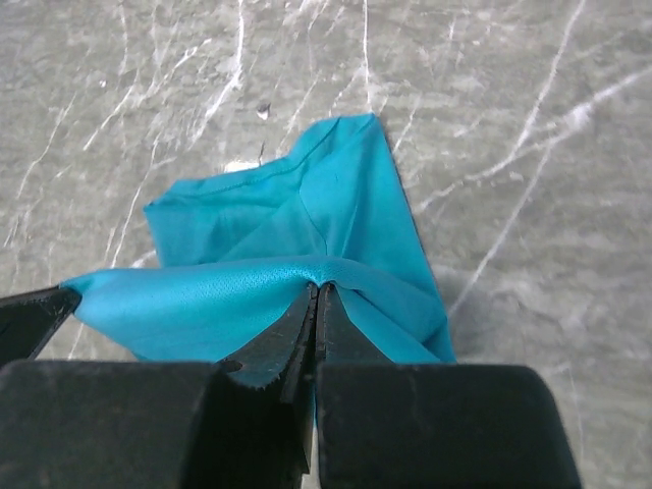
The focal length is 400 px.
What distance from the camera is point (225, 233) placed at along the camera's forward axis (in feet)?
1.101

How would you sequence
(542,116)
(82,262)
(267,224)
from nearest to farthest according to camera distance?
1. (542,116)
2. (267,224)
3. (82,262)

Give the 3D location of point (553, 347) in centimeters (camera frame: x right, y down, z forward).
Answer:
(15.2, 7.3, 27.4)

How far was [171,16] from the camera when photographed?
1.170 feet

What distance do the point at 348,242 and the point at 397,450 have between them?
270 millimetres

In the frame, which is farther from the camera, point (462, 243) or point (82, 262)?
point (82, 262)

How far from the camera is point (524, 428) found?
0.030m

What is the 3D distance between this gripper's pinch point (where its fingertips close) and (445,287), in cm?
17.0

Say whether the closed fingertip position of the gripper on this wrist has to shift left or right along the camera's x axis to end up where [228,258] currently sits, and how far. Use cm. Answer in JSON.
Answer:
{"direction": "left", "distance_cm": 8.2}

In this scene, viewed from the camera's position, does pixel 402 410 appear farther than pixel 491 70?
No

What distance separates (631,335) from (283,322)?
0.265 meters

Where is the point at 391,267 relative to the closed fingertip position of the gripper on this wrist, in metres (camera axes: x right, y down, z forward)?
(0.048, 0.000, 0.149)

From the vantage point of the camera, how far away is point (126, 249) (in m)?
0.378

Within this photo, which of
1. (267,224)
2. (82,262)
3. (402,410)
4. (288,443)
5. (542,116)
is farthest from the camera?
(82,262)

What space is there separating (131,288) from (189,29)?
0.809 feet

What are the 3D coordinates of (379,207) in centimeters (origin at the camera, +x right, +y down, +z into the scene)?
(3.4, -2.6, 30.0)

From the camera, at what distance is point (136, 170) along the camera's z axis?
0.373 metres

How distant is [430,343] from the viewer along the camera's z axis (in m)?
0.287

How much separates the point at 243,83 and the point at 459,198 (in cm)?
20.2

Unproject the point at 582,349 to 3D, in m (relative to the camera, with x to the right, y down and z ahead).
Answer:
(0.168, 0.073, 0.269)

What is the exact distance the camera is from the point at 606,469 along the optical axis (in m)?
0.267

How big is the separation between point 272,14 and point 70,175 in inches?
9.99

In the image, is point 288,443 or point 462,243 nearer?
point 288,443

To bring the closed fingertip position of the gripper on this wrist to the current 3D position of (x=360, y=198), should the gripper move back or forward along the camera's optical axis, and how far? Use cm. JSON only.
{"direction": "forward", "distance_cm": 15.0}

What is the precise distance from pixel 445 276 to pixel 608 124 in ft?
0.481

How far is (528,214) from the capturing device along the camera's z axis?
277mm

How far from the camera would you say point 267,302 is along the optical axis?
185mm
